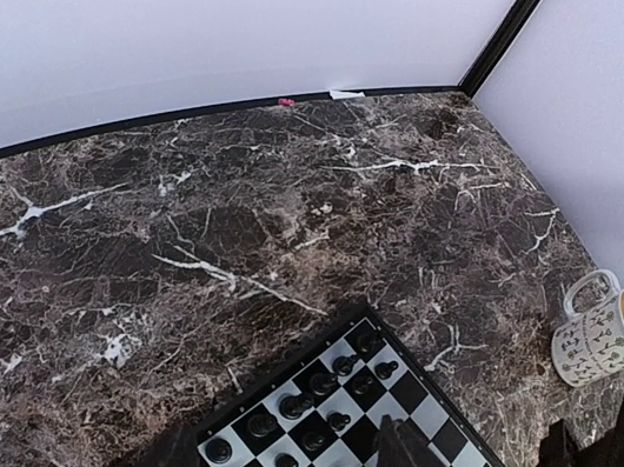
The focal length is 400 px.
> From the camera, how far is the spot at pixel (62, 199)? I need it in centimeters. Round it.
35
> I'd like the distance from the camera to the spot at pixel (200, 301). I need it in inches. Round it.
13
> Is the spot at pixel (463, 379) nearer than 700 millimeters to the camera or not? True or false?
true
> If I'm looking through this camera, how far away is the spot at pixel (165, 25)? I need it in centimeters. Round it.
37
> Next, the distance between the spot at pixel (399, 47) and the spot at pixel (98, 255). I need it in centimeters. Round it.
54
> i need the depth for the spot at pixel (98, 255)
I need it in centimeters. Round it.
33
